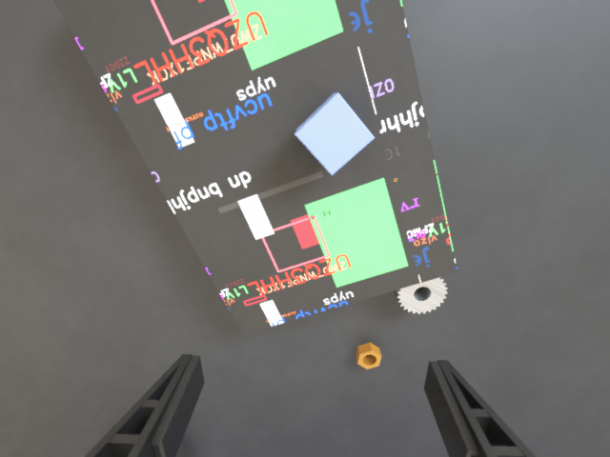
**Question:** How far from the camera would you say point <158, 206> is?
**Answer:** 23.2 centimetres

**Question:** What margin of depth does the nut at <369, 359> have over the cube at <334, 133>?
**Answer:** 13.3 centimetres

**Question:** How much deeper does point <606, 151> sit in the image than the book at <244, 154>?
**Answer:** 2.9 centimetres

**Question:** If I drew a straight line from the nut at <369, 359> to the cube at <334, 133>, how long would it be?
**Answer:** 21.7 centimetres

